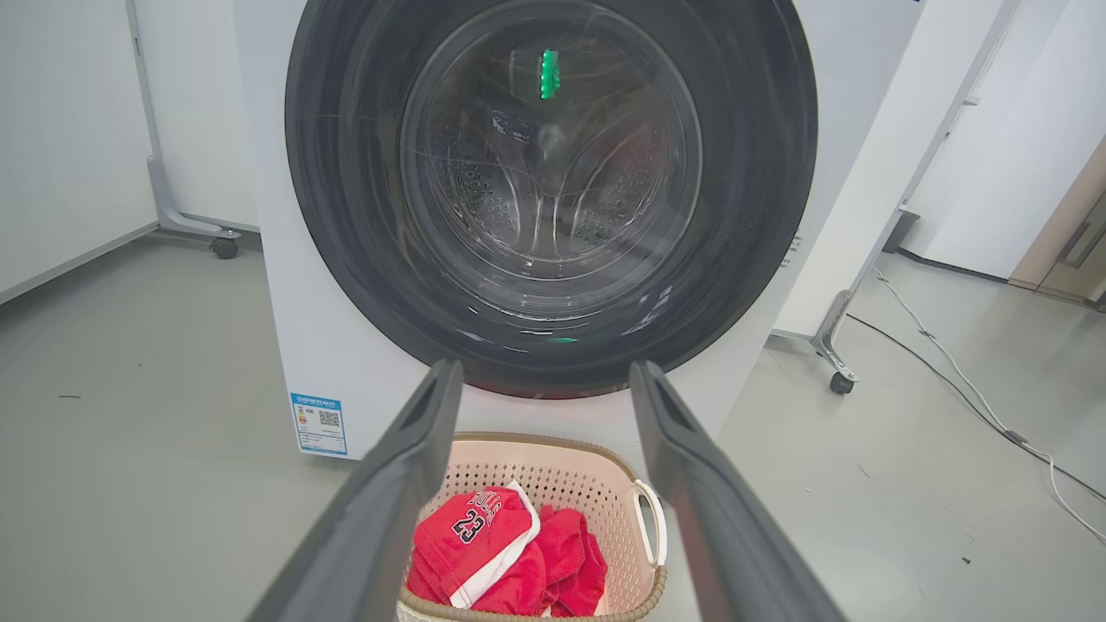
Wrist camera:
The breadth of the blue label sticker is about 2.6 in.
Measured from the camera, the closer of the caster @ [839, 383] and the blue label sticker is the blue label sticker.
